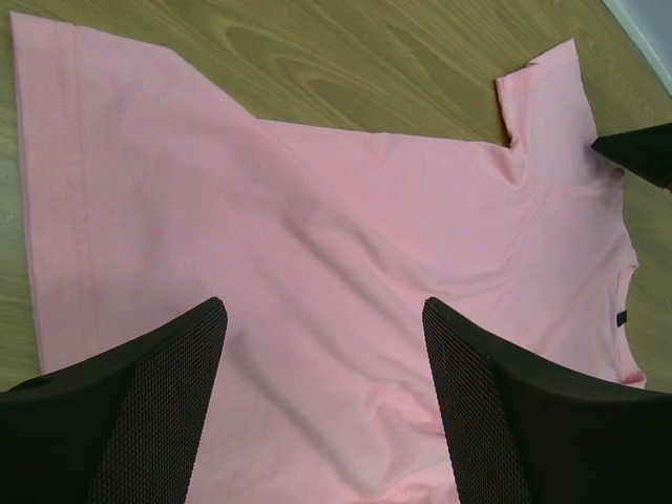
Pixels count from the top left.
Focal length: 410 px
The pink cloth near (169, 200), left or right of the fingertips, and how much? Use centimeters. 8 cm to the left.
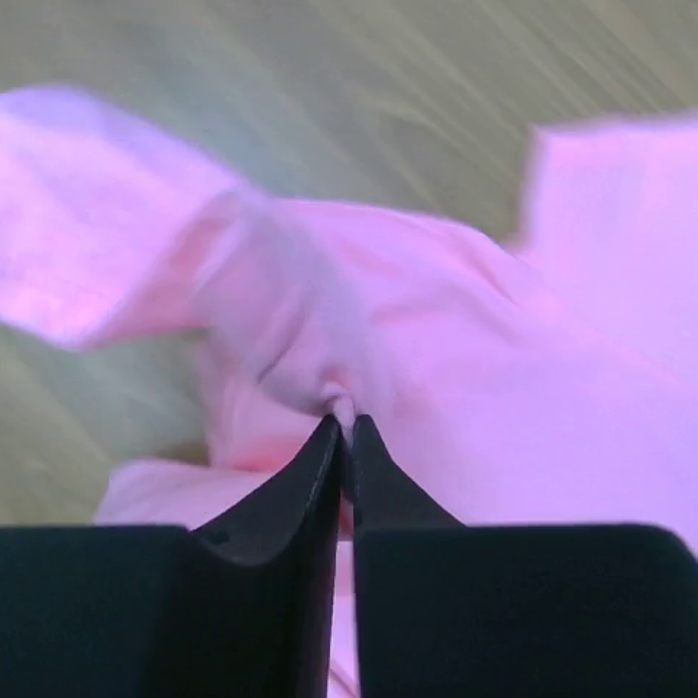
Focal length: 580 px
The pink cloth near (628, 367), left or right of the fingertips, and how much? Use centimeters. 15 cm to the right.
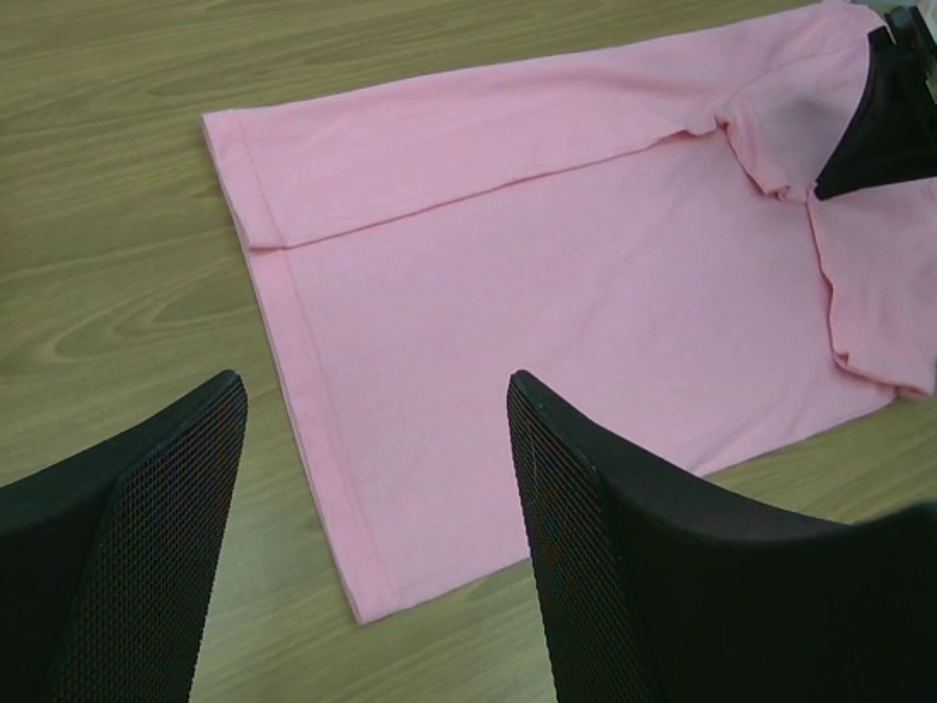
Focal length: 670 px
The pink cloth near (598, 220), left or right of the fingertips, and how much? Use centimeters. 15 cm to the right.
